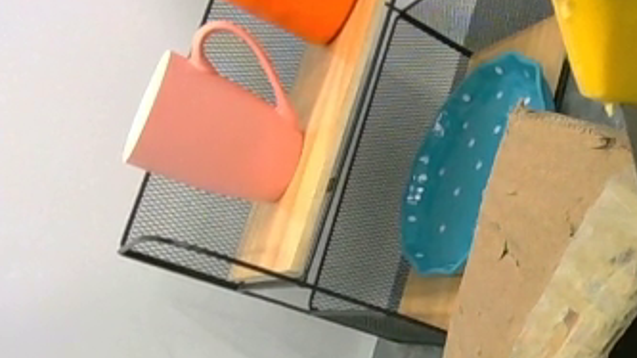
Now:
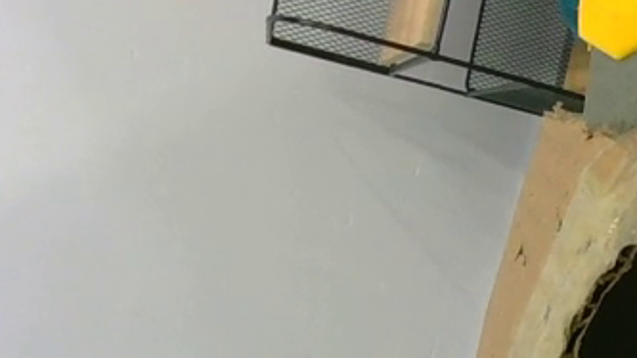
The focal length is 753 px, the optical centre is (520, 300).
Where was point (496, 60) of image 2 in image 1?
[338, 284]
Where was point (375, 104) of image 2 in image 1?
[213, 315]
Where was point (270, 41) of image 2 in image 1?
[122, 251]
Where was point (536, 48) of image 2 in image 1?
[372, 278]
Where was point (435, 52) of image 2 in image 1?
[302, 279]
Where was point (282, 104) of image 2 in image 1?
[115, 310]
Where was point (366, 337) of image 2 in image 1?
out of view
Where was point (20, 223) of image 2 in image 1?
out of view
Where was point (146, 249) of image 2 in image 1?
out of view
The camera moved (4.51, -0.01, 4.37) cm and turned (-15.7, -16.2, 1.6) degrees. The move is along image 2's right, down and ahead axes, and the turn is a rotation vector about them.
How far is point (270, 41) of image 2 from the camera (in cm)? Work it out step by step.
Match in image 1: (122, 251)
Lens distortion: small
With the camera's turn undone = (122, 251) rotated by (15.7, 16.2, -1.6) degrees = (348, 58)
Parallax in x = 348 - 270 = 78 px
Pixels from centre = 348 - 520 = -172 px
Depth = (focal length * move right - pixels from centre * move ahead) / parallax = (753 * 4.51 - (-172) * 4.37) / 78 = (3396.03 - (-751.64)) / 78 = 4147.67 / 78 = 53.2 cm
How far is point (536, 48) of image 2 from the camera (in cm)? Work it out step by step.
Match in image 1: (372, 278)
Lens distortion: small
With the camera's turn undone = (372, 278) rotated by (15.7, 16.2, -1.6) degrees = (583, 66)
Parallax in x = 583 - 536 = 47 px
Pixels from centre = 583 - 520 = 63 px
Depth = (focal length * move right - pixels from centre * move ahead) / parallax = (753 * 4.51 - 63 * 4.37) / 47 = (3396.03 - 275.31) / 47 = 3120.72 / 47 = 66.4 cm
